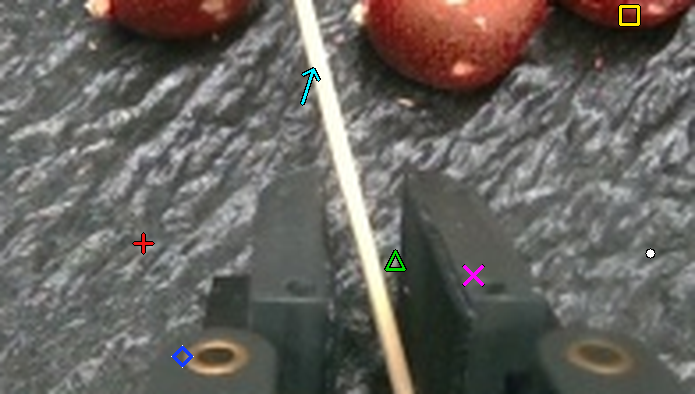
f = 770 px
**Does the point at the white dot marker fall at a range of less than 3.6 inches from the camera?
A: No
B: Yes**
A

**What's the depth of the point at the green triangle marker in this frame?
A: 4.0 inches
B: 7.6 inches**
A

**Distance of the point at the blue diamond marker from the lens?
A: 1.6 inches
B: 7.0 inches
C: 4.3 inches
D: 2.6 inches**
D

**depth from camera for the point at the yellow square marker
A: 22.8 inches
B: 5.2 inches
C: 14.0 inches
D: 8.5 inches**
B

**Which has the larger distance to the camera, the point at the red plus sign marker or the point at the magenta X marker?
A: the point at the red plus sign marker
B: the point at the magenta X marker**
A

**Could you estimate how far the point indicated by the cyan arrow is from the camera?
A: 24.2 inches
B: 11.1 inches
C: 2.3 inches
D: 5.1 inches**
D

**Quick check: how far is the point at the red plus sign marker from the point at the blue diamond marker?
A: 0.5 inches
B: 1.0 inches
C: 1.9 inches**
C

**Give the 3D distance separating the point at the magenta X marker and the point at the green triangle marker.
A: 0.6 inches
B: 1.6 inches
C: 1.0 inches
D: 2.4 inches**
C

